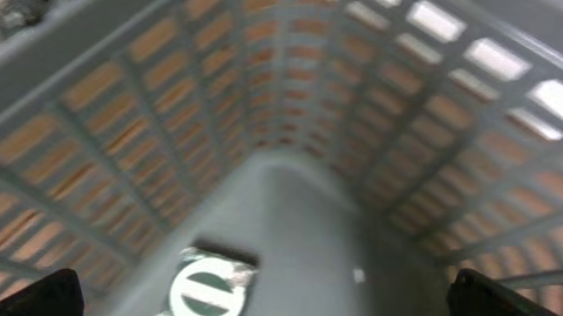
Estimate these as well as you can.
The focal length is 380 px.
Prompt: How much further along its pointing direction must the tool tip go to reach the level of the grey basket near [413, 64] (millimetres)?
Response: 145 mm.

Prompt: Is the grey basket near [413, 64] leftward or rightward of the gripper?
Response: Right.

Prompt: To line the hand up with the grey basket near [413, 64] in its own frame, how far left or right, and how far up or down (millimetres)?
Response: 85 mm to the right, 26 mm up.

